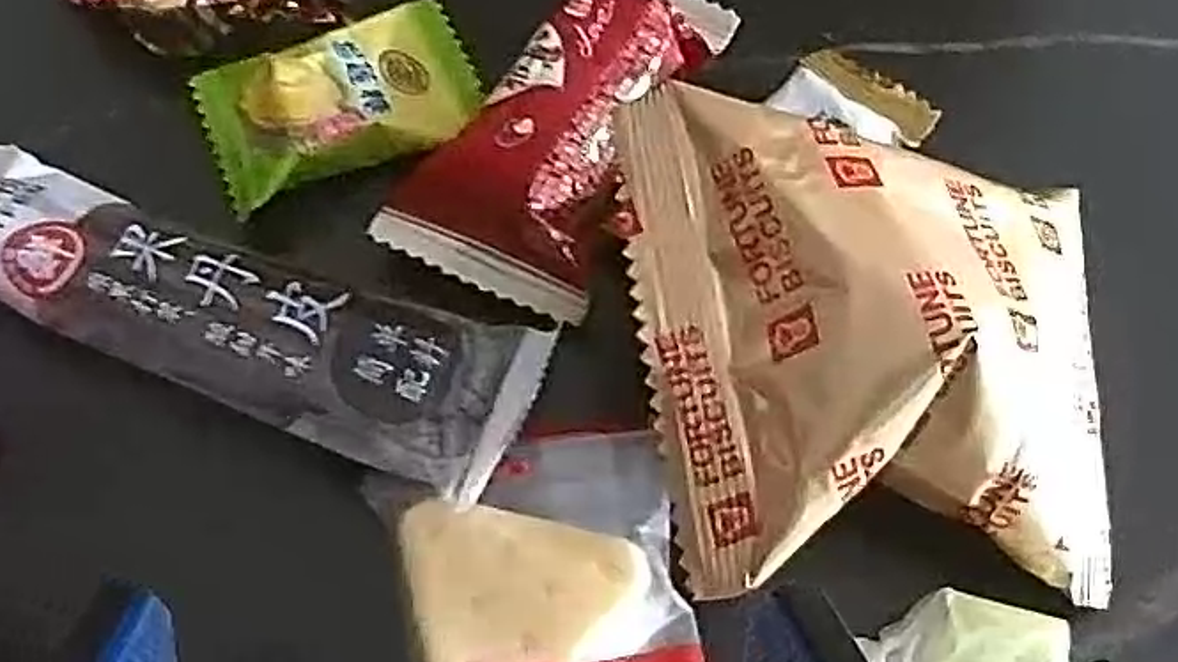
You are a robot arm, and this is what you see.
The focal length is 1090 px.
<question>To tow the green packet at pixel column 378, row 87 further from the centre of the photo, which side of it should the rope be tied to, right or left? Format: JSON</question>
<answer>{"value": "left"}</answer>
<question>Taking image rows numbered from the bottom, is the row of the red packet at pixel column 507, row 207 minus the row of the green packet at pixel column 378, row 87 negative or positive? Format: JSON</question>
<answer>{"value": "negative"}</answer>
